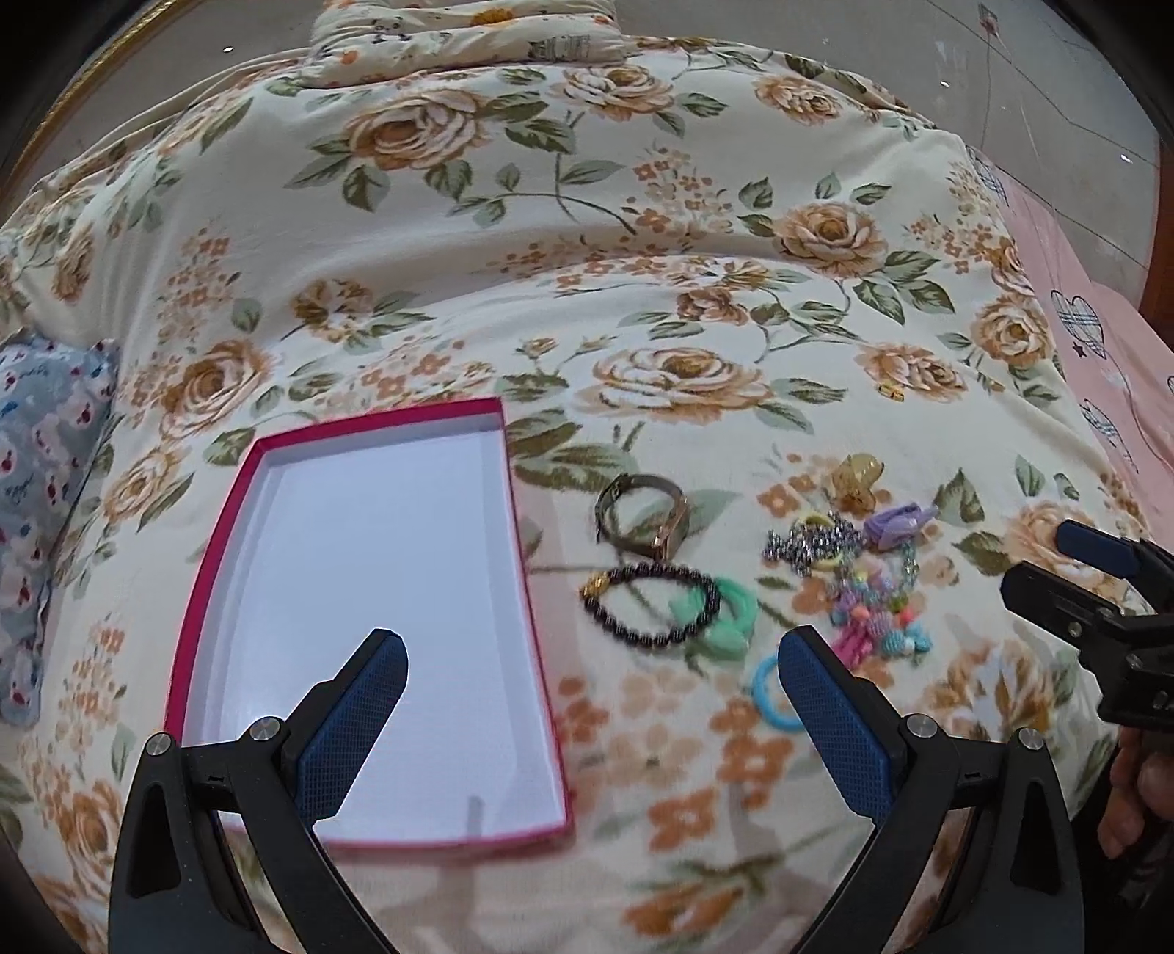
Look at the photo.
need distance the rose-gold watch at (670, 534) to the red-rimmed white tray at (352, 528)
Answer:
0.207 m.
the rose-gold watch how wide
Answer:
0.060 m.
